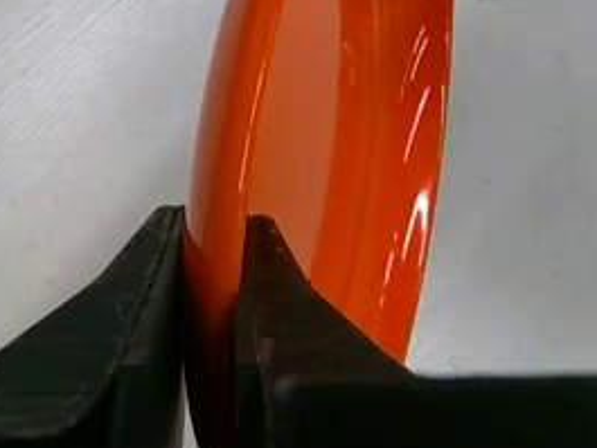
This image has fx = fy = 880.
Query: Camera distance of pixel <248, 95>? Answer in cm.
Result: 11 centimeters
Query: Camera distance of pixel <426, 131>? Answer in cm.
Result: 23 centimeters
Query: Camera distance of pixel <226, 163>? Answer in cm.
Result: 11 centimeters
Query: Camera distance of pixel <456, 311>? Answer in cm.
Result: 47 centimeters
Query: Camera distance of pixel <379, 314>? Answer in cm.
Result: 22 centimeters
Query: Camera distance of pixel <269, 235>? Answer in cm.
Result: 13 centimeters
